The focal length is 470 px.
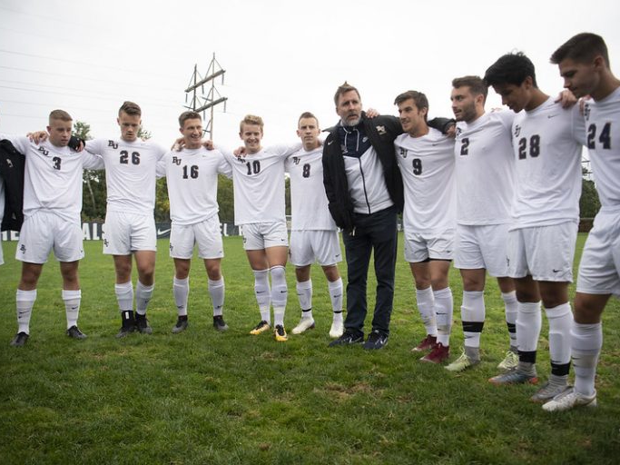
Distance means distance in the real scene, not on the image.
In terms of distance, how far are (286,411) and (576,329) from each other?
234cm

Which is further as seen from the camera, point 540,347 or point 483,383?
point 540,347

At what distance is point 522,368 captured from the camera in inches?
171

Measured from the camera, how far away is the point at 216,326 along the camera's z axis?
687 centimetres

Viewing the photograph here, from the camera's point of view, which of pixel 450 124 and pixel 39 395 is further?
pixel 450 124

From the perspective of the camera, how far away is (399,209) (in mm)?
5723

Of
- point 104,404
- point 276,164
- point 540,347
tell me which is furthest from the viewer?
point 276,164

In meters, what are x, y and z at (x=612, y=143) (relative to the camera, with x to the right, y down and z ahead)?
(2.08, -0.61, 3.19)

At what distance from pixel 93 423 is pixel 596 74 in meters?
4.39

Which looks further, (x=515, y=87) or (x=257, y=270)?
(x=257, y=270)

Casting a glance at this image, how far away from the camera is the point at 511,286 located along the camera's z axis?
4872 millimetres

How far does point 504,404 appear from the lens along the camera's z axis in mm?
3769

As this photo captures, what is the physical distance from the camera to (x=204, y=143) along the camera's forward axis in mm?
6943

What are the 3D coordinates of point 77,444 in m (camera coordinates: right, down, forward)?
(-1.59, 1.45, 3.22)

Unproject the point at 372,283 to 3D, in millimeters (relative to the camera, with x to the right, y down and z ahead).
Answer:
(1519, 1242, 11320)

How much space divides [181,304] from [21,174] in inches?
107

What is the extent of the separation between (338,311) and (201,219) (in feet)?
7.63

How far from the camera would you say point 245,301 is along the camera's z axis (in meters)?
9.33

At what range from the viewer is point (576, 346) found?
3551 millimetres

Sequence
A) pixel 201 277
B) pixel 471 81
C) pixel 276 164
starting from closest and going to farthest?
pixel 471 81 → pixel 276 164 → pixel 201 277

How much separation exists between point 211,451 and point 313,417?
87 cm

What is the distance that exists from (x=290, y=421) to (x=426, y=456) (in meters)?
1.07

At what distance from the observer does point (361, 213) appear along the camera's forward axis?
5.85m
